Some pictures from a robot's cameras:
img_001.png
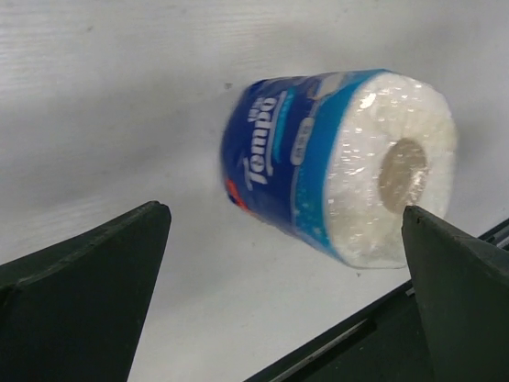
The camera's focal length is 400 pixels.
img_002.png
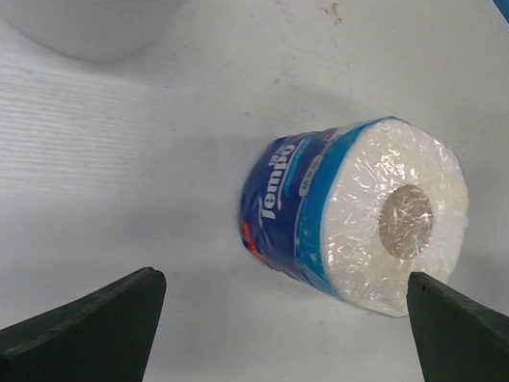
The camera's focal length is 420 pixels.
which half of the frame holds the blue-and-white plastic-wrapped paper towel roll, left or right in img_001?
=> Right.
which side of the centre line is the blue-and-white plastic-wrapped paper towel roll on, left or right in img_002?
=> Right.
